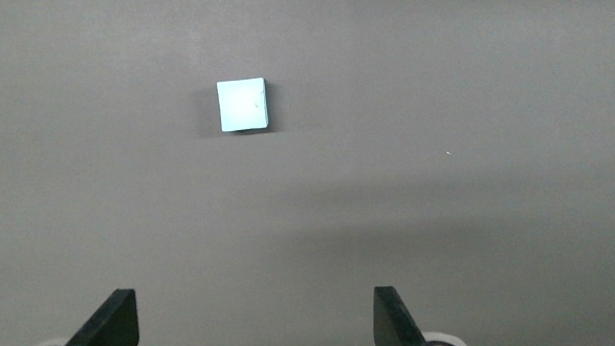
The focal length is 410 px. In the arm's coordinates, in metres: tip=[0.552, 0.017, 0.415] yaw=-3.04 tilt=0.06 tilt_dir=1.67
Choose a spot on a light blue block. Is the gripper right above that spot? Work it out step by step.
Light blue block: pixel (243, 109)
Going straight down, the gripper lands at: (275, 162)
Error right in the image ≈ -0.037 m
Error up in the image ≈ 0.076 m
Image right, in the arm's axes = (cos(yaw), sin(yaw)) = (cos(-3.04), sin(-3.04)) = (-0.995, -0.101)
Image up, in the arm's axes = (-sin(yaw), cos(yaw)) = (0.101, -0.995)
Move = error right * image right + error up * image up = -0.037 * (-0.995, -0.101) + 0.076 * (0.101, -0.995) = (0.044, -0.072) m
Target = tip + move = (0.552, 0.017) + (0.044, -0.072) = (0.596, -0.055) m
Length of the move = sqrt(0.044^2 + (-0.072)^2) = 0.084 m
Lined up (within 0.02 m)? 0.084 >= 0.02, so no
